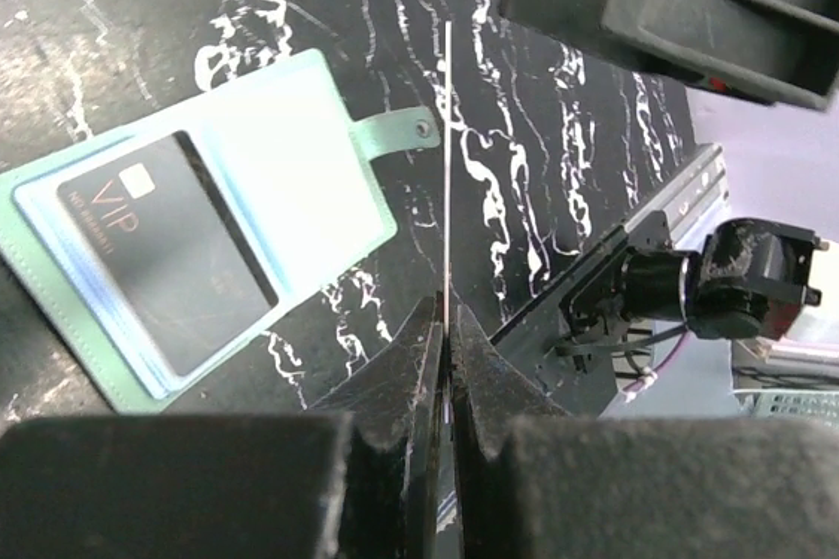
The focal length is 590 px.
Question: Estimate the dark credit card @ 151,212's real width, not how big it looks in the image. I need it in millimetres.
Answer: 51 mm

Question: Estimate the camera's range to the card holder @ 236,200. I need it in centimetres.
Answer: 24.8 cm

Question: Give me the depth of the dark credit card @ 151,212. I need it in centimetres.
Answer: 22.2 cm

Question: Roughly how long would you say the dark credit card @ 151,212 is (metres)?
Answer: 0.084 m

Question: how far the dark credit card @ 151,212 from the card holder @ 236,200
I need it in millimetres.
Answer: 35 mm

